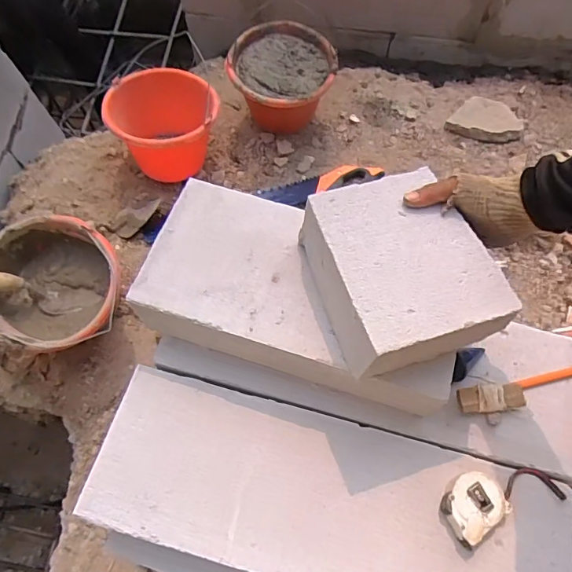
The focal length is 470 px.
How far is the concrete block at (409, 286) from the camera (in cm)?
55.2
